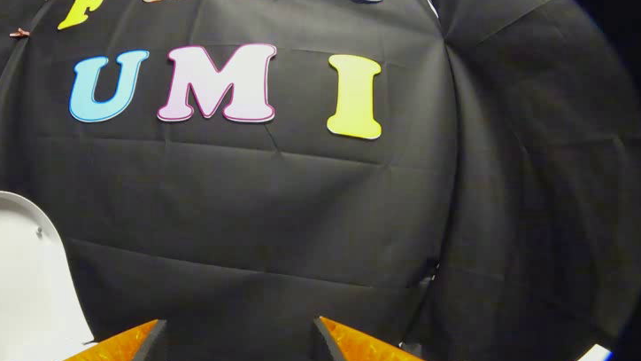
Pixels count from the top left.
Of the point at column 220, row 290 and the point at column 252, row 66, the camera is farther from the point at column 252, row 66.
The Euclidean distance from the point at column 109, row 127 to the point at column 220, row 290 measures 70.4 cm.
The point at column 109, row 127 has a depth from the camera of 75.6 cm.
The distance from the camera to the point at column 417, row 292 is 74.2 cm.
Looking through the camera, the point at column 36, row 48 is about 79.1 cm away.
